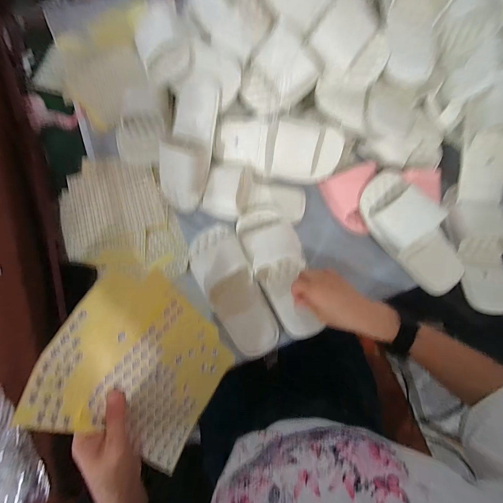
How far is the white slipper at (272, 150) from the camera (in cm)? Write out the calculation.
Edge pixels: (216, 135), (340, 159)
True size across the line of sight ≈ 23.4 cm
Size in the image = √((340 - 216)² + (159 - 135)²) = 126 px
Focal length ≈ 250 px
Depth = focal length · true size / size in the image = 250 · 23.4 / 126 = 46.4 cm
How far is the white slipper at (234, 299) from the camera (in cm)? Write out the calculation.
Edge pixels: (203, 230), (262, 356)
True size across the line of sight ≈ 24.2 cm
Size in the image = √((262 - 203)² + (356 - 230)²) = 139 px
Depth = focal length · true size / size in the image = 250 · 24.2 / 139 = 43.5 cm
